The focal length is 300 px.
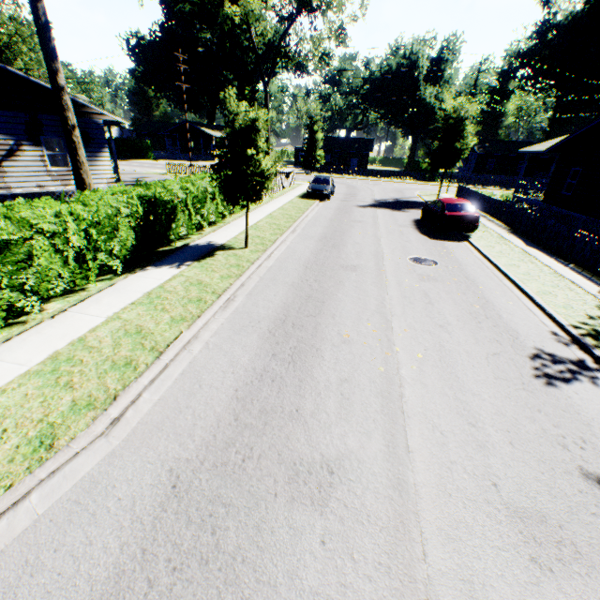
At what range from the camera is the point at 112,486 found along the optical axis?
368cm

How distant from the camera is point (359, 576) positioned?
120 inches

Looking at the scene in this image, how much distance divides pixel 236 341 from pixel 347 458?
336 cm

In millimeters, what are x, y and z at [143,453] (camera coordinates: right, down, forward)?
(-2134, 2096, 4102)

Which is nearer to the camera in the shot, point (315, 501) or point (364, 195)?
point (315, 501)

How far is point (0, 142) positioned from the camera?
13859 mm

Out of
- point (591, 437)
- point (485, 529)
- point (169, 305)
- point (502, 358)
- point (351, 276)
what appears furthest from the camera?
point (351, 276)

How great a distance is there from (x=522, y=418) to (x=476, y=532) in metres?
2.40

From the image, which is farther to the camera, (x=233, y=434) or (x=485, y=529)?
(x=233, y=434)

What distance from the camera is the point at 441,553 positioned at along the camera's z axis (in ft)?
10.7

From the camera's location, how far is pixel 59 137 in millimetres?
15438

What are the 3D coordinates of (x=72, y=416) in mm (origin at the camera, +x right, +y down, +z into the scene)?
(-3360, 1725, 4434)

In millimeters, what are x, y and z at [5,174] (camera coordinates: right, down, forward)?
(-14059, -5968, 14305)

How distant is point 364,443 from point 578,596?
2473mm

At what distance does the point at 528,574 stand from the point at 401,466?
4.97ft

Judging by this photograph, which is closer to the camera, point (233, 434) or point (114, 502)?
point (114, 502)

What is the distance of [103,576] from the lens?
2922 mm

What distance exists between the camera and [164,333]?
645 centimetres

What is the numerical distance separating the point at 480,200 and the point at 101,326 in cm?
2646

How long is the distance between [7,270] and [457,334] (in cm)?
1013

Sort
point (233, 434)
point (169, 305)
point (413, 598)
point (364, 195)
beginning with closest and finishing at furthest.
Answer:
point (413, 598) < point (233, 434) < point (169, 305) < point (364, 195)

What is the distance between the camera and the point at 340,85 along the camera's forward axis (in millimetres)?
68750

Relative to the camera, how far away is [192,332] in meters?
6.56
